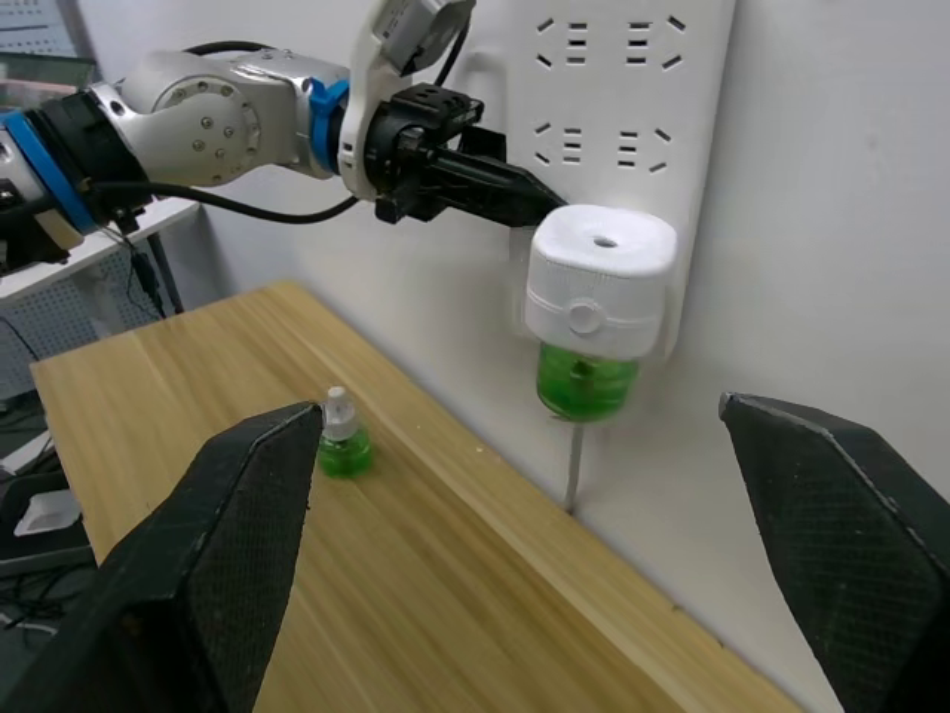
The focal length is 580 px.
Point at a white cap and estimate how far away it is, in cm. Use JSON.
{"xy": [342, 422], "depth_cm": 49.4}
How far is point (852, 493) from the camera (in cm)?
7.0
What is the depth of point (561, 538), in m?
0.45
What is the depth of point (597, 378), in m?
0.27
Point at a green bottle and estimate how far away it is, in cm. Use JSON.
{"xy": [585, 389], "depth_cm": 28.0}
